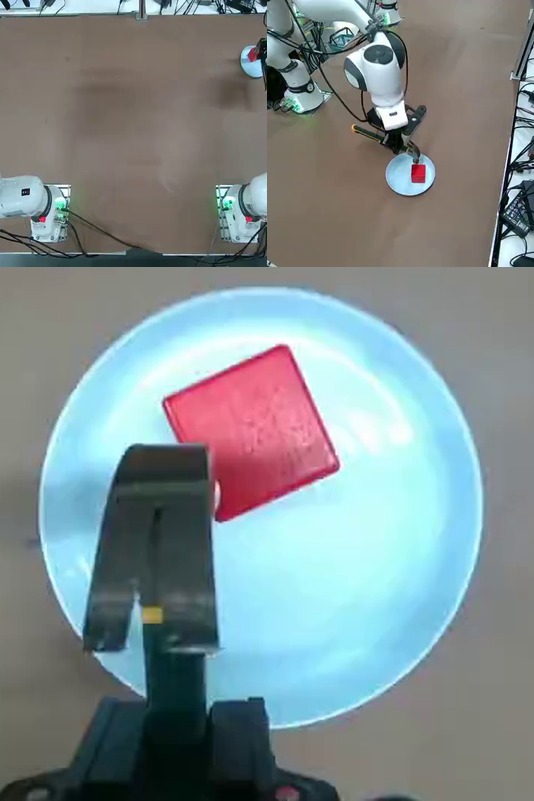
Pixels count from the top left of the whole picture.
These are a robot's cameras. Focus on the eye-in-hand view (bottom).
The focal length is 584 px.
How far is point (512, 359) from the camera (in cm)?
25.2
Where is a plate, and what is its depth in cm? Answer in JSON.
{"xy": [366, 585], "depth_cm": 26.2}
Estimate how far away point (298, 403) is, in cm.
21.0
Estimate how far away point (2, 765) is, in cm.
28.0
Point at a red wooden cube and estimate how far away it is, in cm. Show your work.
Pixel: (255, 433)
Opposite edges: (223, 371), (281, 496)
Size in pixels = √((281 - 223)² + (496 - 371)²) = 138 px
Real size ≈ 5.0 cm
Depth = focal length · real size / size in pixels = 584 · 5.0 / 138 = 21.2 cm
